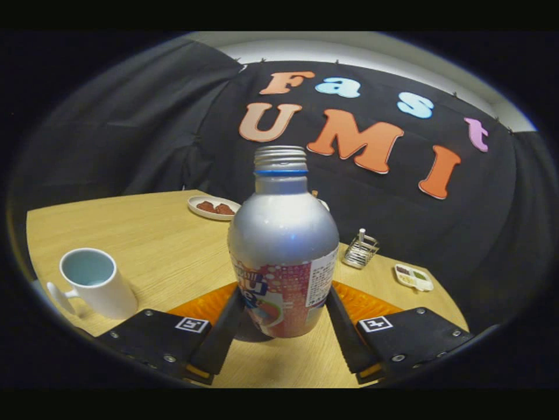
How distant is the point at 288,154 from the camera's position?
0.305 ft

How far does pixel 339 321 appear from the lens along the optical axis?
90 mm

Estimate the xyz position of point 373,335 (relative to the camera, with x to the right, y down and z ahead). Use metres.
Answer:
(0.044, 0.066, 0.059)

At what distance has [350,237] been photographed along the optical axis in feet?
2.593

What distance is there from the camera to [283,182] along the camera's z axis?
0.094 m

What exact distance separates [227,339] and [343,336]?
6.7 cm

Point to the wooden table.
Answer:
(158,239)

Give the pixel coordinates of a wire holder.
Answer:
(361, 249)

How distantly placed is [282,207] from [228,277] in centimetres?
30.6

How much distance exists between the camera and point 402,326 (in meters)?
0.058

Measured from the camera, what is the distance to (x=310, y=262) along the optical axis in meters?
0.091

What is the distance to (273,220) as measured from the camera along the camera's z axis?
91 mm

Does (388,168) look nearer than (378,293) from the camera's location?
No

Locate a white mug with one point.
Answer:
(95, 283)

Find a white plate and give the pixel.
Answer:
[215, 202]

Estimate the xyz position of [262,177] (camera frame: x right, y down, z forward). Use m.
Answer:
(-0.009, -0.019, 0.097)

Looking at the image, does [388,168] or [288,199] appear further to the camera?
[388,168]

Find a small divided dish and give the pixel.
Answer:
(413, 277)

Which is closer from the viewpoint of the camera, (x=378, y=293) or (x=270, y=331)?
(x=270, y=331)

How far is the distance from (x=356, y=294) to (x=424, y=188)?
32.02 inches

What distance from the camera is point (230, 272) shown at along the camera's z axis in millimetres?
360

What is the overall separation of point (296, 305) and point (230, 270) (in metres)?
0.302

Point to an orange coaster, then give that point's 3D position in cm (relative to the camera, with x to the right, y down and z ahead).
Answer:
(368, 303), at (5.8, 6.9, 9.7)
